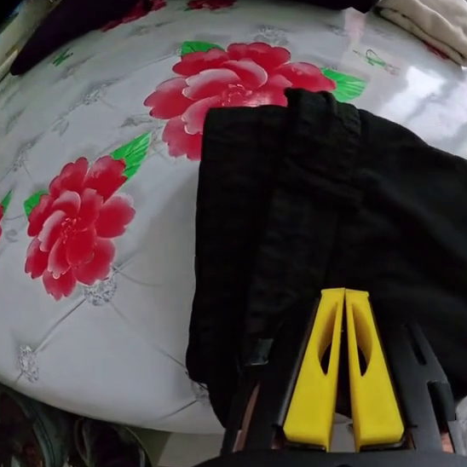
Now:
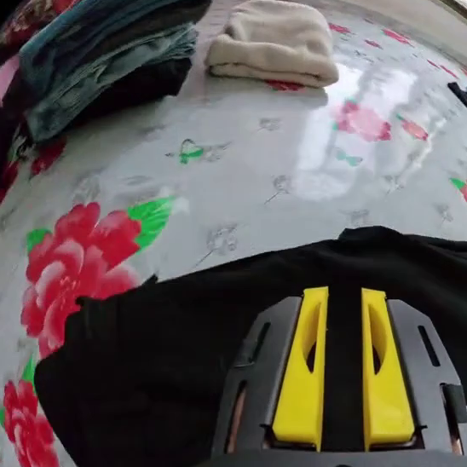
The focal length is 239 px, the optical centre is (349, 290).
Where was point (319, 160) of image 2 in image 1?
[464, 117]
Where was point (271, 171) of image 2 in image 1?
[435, 106]
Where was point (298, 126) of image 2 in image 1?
[450, 86]
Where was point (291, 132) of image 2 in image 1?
[446, 88]
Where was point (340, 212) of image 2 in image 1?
out of view
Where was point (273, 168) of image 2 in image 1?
[436, 105]
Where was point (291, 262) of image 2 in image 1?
out of view
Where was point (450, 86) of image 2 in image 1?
out of view
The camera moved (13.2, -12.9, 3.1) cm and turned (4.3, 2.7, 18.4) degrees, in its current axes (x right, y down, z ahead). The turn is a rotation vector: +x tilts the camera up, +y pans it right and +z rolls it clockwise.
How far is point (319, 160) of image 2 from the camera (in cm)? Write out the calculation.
Same point in image 1: (464, 117)
Lens distortion: too large to triangulate
Depth by eye ≈ 32.9 cm
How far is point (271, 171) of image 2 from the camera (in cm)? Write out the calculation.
Same point in image 1: (435, 106)
Lens distortion: too large to triangulate
Depth by eye ≈ 29.1 cm
